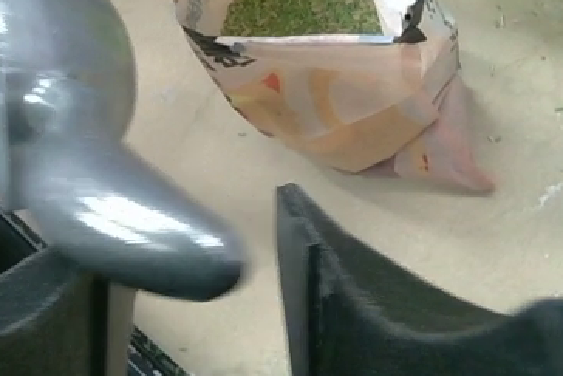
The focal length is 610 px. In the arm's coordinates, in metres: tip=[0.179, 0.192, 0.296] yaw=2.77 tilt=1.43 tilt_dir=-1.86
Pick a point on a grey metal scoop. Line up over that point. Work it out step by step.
Grey metal scoop: at (56, 90)
Where the gripper would land: (454, 358)
Error right in the picture ≈ -0.022 m
Error up in the picture ≈ 0.019 m
Picture right, in the arm's axes = (cos(yaw), sin(yaw)) = (cos(2.77), sin(2.77)) = (-0.932, 0.363)
Picture up, in the arm's axes = (-sin(yaw), cos(yaw)) = (-0.363, -0.932)
Move = error right · picture right + error up · picture up = -0.022 · (-0.932, 0.363) + 0.019 · (-0.363, -0.932) = (0.014, -0.026) m
Goal = tip + move = (0.179, 0.192) + (0.014, -0.026) = (0.193, 0.166) m
Distance to move = √(0.014² + (-0.026)²) = 0.030 m
Lined up before moving (within 0.02 m)? 0.030 ≥ 0.02, so no
